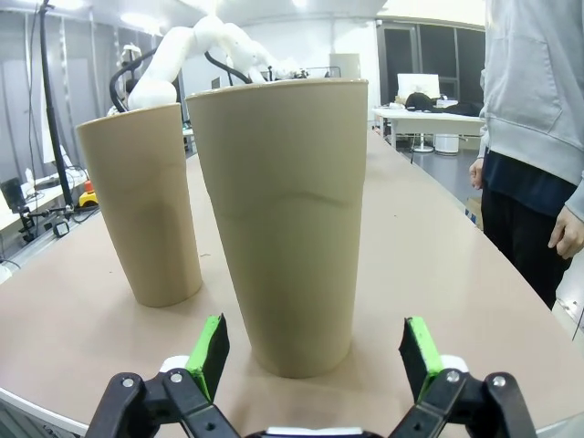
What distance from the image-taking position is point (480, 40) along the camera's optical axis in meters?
4.994

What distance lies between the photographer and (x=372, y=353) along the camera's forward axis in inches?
8.06

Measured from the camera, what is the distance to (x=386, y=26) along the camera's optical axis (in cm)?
521.7

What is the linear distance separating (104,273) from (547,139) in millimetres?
769

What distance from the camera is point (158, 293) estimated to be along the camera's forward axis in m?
0.263

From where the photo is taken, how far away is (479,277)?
10.47 inches

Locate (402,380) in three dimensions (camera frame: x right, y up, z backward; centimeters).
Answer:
(6.8, -9.0, -18.0)

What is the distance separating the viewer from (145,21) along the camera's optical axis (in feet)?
13.813

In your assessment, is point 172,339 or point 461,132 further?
point 461,132

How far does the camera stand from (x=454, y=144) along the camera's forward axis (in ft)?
15.463

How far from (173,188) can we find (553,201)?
0.672m

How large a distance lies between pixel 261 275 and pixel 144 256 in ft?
0.448

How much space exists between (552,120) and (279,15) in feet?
20.121

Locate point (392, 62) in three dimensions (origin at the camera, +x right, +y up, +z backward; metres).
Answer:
(1.932, 3.244, -5.532)

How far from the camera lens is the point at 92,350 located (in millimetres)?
219

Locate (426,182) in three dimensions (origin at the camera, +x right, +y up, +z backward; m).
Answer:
(0.236, 0.088, -0.541)

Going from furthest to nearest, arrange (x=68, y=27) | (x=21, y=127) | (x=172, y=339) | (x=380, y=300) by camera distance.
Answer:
(x=68, y=27), (x=21, y=127), (x=380, y=300), (x=172, y=339)

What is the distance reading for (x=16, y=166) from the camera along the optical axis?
2529mm

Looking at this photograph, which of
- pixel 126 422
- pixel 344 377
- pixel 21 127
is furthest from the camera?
pixel 21 127

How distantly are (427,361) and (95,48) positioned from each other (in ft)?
16.470

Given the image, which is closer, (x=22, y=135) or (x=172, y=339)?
(x=172, y=339)

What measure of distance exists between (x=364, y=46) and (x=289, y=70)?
12.889 ft
